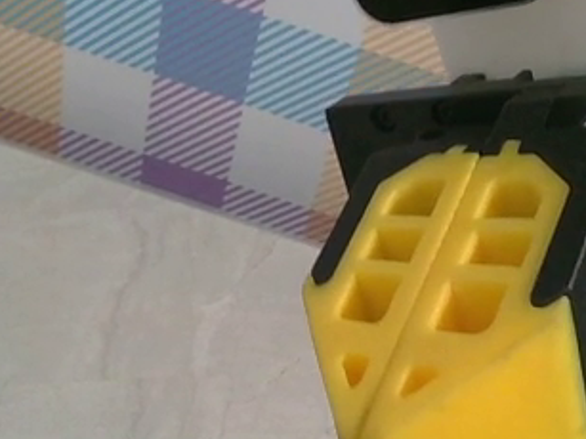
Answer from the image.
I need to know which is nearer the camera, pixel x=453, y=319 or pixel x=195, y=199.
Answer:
Should be pixel x=453, y=319.
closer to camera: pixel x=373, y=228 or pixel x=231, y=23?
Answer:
Pixel x=373, y=228 is the nearer one.
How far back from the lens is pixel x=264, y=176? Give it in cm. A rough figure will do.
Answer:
74 centimeters from the camera.
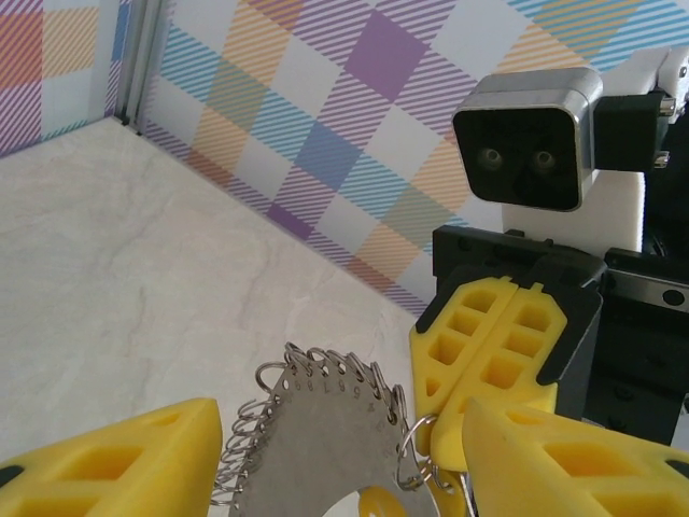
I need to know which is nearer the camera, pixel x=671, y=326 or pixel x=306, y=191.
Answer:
Should be pixel x=671, y=326.
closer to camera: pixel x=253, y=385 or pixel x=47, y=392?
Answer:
Pixel x=47, y=392 is the nearer one.
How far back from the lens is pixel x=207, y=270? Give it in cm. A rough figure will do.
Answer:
57 centimeters from the camera.
